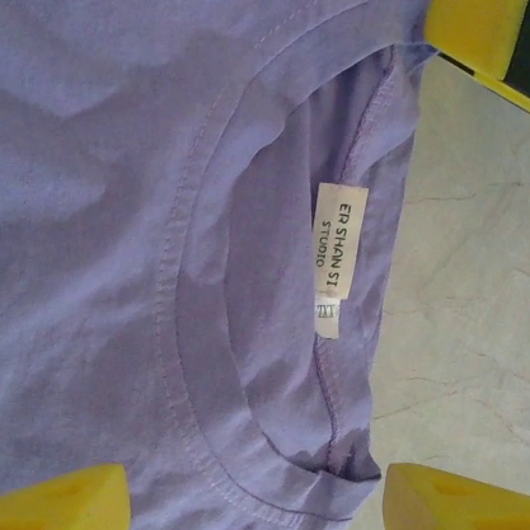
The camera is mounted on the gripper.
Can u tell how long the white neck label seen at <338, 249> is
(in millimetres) 57 millimetres
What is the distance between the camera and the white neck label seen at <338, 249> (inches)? 7.4 inches
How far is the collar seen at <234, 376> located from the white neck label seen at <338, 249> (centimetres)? 6.1 centimetres
